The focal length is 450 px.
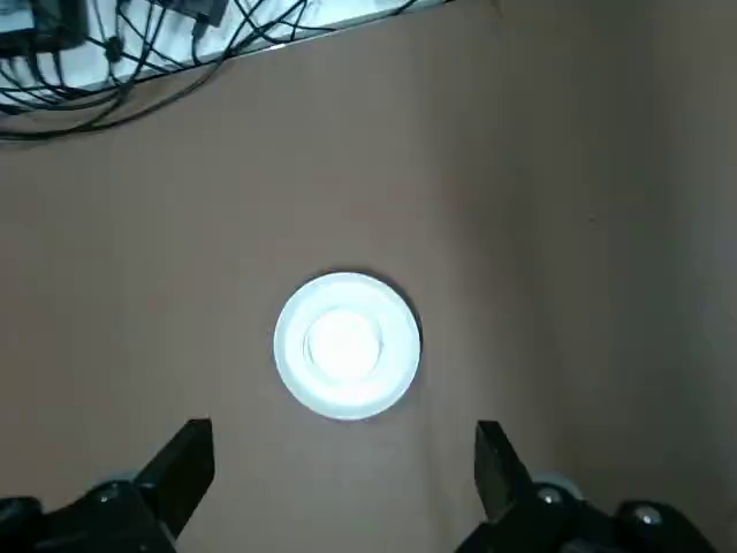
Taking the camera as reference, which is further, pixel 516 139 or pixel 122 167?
pixel 122 167

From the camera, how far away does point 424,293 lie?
57.0 cm

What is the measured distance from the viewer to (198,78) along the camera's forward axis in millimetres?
588

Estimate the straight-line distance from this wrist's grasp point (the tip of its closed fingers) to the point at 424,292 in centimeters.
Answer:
42.3

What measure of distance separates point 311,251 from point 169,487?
1.577 feet

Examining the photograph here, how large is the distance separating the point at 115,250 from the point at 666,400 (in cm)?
74.1

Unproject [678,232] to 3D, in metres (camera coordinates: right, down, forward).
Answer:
(0.372, -0.061, 0.534)

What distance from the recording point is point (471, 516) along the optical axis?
1.890 ft

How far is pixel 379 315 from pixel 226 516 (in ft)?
1.156

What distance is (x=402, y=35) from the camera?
1.833 feet

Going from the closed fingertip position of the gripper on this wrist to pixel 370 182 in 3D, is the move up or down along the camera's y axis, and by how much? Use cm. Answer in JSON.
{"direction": "up", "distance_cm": 17.9}

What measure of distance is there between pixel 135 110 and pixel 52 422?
0.454 meters

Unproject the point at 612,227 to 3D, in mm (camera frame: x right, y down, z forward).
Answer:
(295, -68, 543)

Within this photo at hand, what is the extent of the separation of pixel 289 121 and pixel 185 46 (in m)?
0.173

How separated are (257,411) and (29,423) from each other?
1.112 feet

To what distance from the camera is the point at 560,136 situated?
0.544 m

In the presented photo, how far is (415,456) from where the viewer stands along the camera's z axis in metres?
0.580

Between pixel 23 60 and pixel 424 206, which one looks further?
pixel 23 60

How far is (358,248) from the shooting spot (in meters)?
0.576

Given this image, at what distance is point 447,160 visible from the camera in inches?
22.03

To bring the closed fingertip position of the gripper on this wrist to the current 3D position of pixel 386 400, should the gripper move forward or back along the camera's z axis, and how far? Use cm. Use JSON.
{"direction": "forward", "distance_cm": 41.3}

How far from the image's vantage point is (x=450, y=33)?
1.813ft

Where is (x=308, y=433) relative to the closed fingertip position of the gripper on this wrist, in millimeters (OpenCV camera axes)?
(-75, 150, 438)

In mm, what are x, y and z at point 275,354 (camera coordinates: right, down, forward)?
(-123, 93, 581)
